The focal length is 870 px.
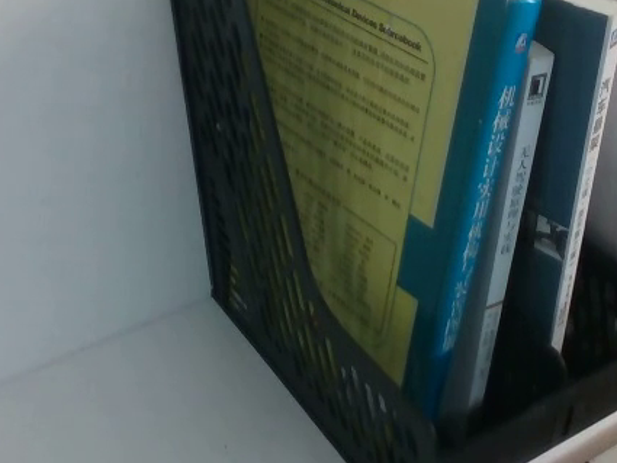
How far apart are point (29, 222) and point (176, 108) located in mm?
112

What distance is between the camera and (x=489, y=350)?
0.478m

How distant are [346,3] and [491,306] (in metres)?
0.172

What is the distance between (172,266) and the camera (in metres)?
0.615

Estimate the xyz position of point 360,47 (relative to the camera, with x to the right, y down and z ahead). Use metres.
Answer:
(0.026, -0.091, 0.438)

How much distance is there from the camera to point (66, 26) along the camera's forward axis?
0.484 m

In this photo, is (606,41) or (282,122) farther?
(282,122)

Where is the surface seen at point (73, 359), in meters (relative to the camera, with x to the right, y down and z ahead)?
(-0.159, 0.087, 0.601)

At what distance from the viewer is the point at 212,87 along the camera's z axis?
502mm

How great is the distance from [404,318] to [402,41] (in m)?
0.153

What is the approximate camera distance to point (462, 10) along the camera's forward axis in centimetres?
37.5

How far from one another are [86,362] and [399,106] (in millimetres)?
300

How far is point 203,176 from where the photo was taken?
573mm

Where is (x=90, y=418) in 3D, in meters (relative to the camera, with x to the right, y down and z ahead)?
(-0.138, 0.119, 0.560)

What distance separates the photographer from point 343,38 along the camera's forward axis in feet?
1.472

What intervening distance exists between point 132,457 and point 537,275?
10.50 inches

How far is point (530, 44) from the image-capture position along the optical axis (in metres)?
0.373

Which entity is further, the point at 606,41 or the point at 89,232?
the point at 89,232

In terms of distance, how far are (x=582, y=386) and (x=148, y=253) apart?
297 millimetres

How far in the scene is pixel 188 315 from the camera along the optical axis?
2.084ft
